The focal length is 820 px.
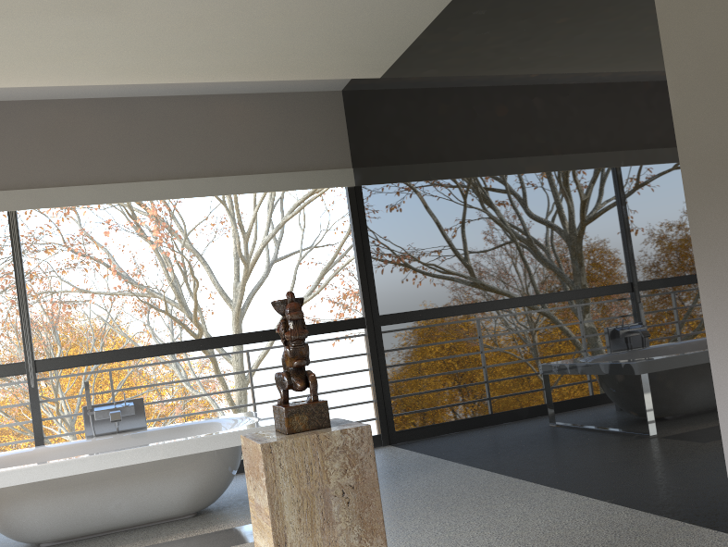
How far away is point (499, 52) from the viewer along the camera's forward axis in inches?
170

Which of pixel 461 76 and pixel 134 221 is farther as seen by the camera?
pixel 134 221

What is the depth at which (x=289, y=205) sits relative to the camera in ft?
29.1

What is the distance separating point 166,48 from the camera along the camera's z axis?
16.4 feet

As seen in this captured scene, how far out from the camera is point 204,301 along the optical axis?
26.8 ft

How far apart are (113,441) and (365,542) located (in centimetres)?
377

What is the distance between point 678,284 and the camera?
3.14 m

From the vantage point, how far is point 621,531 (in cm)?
325

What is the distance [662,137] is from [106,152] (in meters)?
4.49

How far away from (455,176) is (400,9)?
1021mm

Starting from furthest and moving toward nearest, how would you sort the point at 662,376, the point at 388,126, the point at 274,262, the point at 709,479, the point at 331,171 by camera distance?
the point at 274,262, the point at 331,171, the point at 388,126, the point at 662,376, the point at 709,479

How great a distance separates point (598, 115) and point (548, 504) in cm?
184

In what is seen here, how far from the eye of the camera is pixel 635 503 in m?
3.55

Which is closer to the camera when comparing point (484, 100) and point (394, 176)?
point (484, 100)

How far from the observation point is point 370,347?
268 inches

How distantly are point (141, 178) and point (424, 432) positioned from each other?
2.90m

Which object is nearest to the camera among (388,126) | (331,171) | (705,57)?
(705,57)

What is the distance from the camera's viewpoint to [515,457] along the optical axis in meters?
4.61

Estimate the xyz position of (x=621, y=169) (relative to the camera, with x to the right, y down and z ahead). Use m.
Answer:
(1.08, -0.44, 3.42)

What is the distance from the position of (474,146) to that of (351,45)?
3.91 ft

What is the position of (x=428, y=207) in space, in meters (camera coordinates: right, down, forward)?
(0.43, -0.44, 5.44)

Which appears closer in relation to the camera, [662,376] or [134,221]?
[662,376]

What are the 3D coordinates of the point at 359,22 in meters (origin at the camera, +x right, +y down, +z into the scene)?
(-0.03, -1.50, 4.96)
